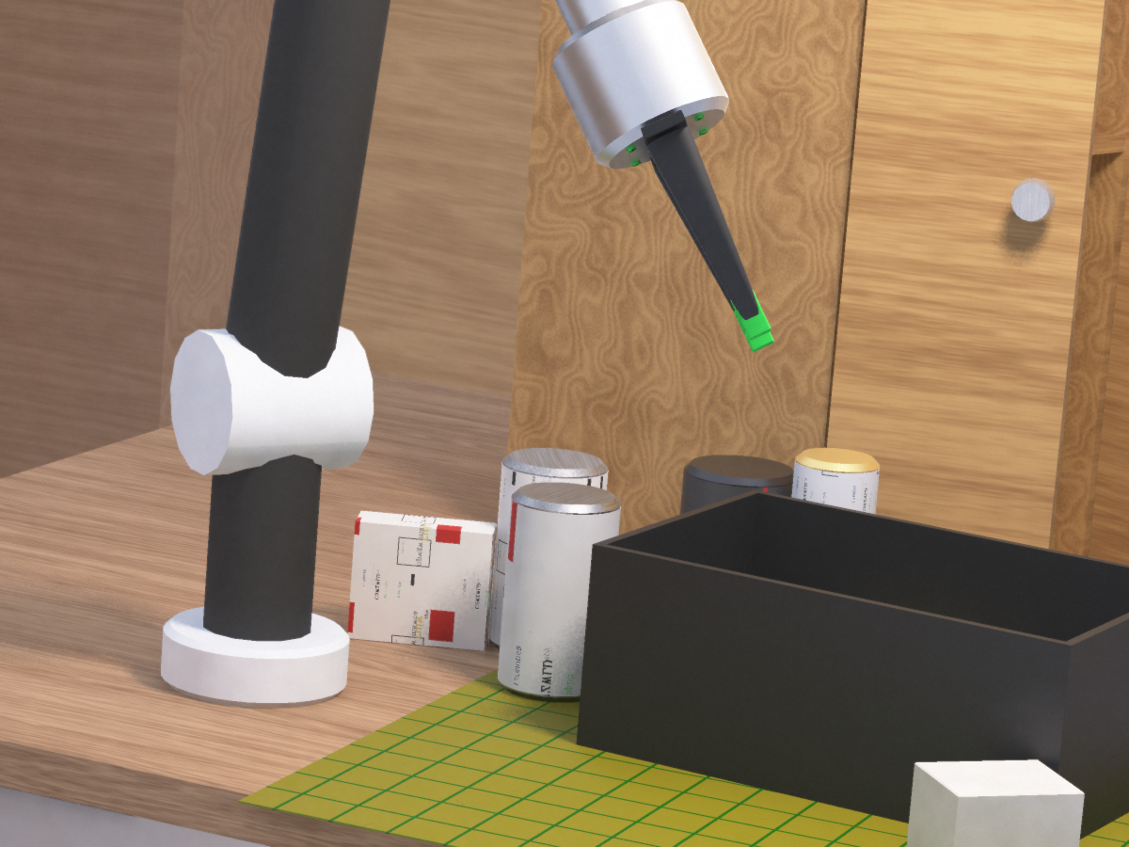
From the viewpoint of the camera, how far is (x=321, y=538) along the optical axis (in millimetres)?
2998

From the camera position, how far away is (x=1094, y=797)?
245.6 cm

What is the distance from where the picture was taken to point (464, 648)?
8.998 ft

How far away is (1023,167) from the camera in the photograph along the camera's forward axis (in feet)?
9.025

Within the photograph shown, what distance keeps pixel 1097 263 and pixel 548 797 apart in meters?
0.768

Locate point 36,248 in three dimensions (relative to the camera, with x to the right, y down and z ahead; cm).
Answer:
(-52.5, -17.3, 437.4)

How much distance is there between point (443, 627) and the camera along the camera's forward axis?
274.1cm

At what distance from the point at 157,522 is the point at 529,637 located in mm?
459

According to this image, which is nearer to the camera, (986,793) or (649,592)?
(986,793)

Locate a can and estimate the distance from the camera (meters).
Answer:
(550,586), 2.620 meters

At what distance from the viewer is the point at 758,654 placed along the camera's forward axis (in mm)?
2485

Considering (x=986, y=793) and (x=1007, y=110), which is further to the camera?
(x=1007, y=110)

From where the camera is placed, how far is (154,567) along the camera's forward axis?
2885mm

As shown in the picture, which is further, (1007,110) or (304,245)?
(1007,110)

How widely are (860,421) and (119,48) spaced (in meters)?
1.654

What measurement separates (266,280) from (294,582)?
185 mm

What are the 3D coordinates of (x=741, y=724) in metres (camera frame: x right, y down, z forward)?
(0.101, 0.170, 2.497)

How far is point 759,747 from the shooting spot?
249.3cm
